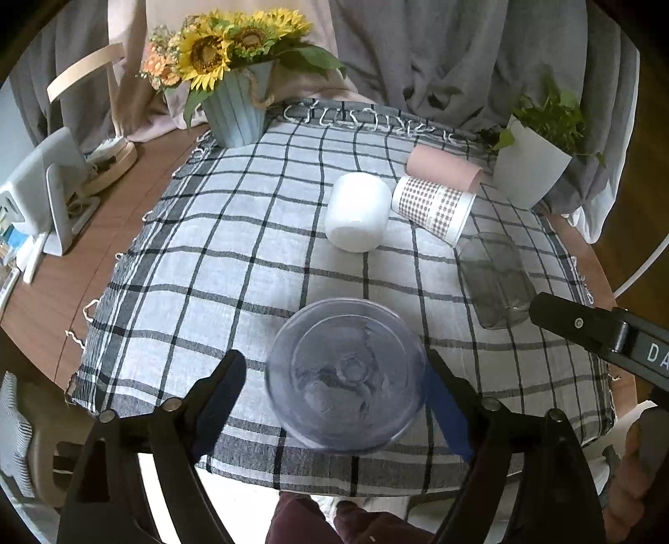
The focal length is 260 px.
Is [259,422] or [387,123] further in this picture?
[387,123]

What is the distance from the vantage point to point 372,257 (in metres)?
0.274

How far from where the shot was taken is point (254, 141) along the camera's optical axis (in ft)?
1.346

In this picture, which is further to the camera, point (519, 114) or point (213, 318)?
point (519, 114)

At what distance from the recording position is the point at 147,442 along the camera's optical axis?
5.3cm

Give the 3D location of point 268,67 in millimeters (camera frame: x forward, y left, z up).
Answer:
(291, 101, 345)

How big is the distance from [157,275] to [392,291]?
0.840 feet

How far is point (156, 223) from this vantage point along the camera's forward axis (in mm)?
277

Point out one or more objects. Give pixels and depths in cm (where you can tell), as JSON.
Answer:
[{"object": "white plant pot", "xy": [531, 168], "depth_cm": 30.5}, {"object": "clear bluish plastic cup", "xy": [347, 375]}, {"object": "pink cup", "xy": [443, 168], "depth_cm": 31.0}, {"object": "checked cloth", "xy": [234, 260], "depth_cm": 25.9}, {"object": "clear glass", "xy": [496, 278]}, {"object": "sunflower pot", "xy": [238, 107], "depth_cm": 32.6}]

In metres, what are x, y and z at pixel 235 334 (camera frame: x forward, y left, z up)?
(0.215, 0.086, -0.045)

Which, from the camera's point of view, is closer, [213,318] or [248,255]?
[213,318]

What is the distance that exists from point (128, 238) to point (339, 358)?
351 mm

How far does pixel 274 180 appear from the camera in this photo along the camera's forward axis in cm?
34.0

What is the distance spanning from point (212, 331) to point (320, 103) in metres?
0.486

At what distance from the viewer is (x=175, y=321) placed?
8.46 inches

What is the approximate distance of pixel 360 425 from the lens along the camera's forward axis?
0.289ft

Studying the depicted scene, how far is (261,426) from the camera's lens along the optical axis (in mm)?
174

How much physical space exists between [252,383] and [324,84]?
1.832 ft
